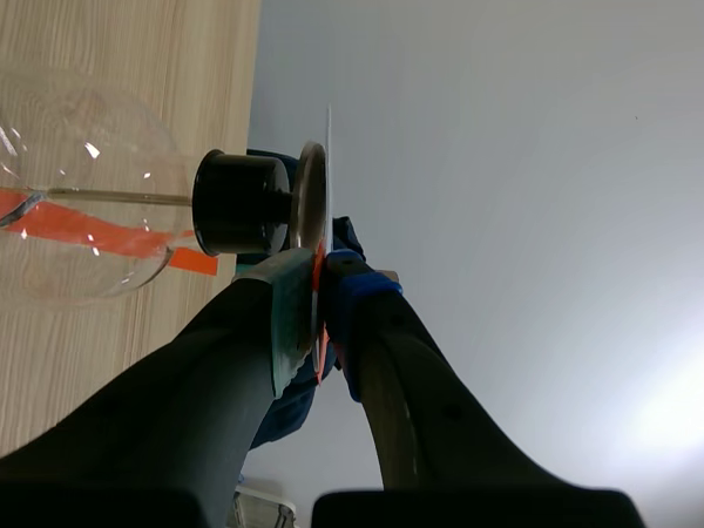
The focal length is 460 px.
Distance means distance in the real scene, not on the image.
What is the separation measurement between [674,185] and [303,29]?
0.863 metres

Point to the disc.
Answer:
(329, 153)

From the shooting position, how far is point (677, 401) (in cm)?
137.5

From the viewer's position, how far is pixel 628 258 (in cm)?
109.6

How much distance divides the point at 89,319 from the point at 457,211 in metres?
0.901

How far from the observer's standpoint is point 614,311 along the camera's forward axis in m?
1.192

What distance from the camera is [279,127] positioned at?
99.0cm

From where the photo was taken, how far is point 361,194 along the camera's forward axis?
106.9 cm

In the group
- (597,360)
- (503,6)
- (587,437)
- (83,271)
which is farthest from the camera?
(587,437)

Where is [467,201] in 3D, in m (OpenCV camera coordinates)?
(0.268, -0.146, 1.055)

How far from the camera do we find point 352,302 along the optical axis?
10.2 cm

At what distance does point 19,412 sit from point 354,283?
0.225 m

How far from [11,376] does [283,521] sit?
196.5cm

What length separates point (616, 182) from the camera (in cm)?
99.4

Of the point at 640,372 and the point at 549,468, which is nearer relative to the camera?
the point at 640,372

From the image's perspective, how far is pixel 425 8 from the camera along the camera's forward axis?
850mm

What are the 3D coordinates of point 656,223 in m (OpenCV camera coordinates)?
(0.708, -0.094, 1.035)

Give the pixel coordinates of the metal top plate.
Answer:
[310, 201]

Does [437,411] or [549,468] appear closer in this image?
[437,411]
